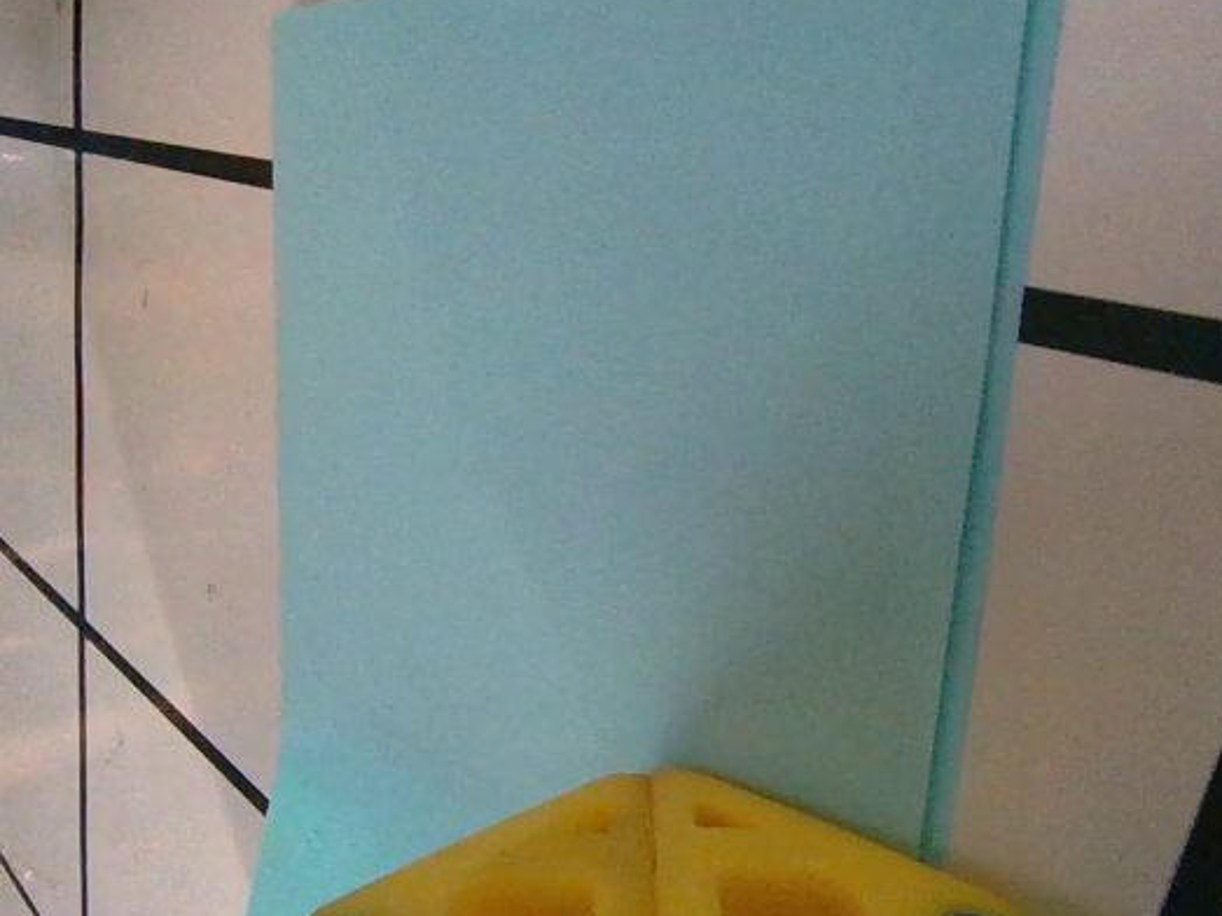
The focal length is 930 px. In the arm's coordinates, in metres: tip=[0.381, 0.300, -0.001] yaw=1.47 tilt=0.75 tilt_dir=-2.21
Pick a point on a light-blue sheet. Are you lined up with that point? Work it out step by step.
Light-blue sheet: at (636, 379)
Spot straight below the gripper: (655, 822)
Gap right in the picture: about 0.006 m, ignoring height (the point only appears left of the landing spot because of the viewpoint)
Gap up in the picture: about 0.045 m
Picture right, in the arm's axes = (cos(yaw), sin(yaw)) = (cos(1.47), sin(1.47)) = (0.101, 0.995)
Picture up, in the arm's axes = (-sin(yaw), cos(yaw)) = (-0.995, 0.101)
Move = gap right * picture right + gap up * picture up = 0.006 * (0.101, 0.995) + 0.045 * (-0.995, 0.101) = (-0.044, 0.011) m
New position = tip + move = (0.381, 0.300) + (-0.044, 0.011) = (0.337, 0.311) m
Distance to move = sqrt((-0.044)^2 + 0.011^2) = 0.045 m
Lined up (within 0.02 m)? 0.045 >= 0.02, so no
